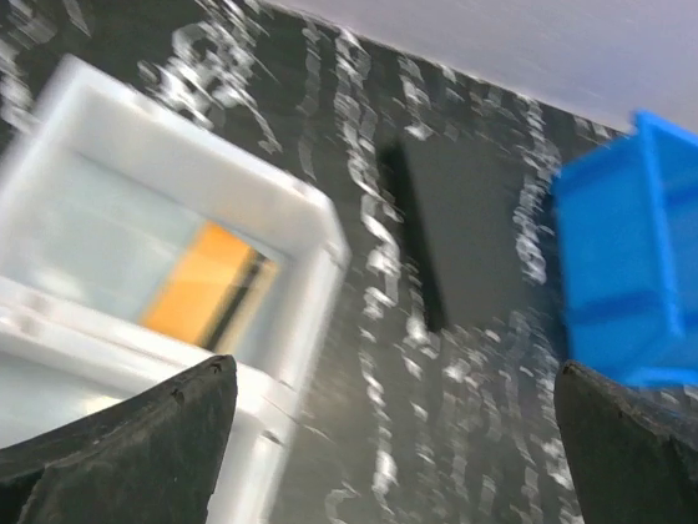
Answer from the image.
**How far forward, along the gripper's axis, is the orange card near x=201, y=285 from the tips of the jaws?
(A) 297 mm (B) 72 mm (C) 146 mm**
C

**How far apart sideways are the gripper tips and the orange card near x=201, y=285, and in what direction?
(A) 125 mm to the left (B) 125 mm to the right**
A

**How far across, left or right, is the white bin near x=195, y=187 from the jaws?
(A) 121 mm to the right (B) 121 mm to the left**
B

**How far must the end effector move forward until its tips are level with the white bin near x=195, y=187?
(A) 87 mm (B) 743 mm (C) 363 mm (D) 177 mm**
D

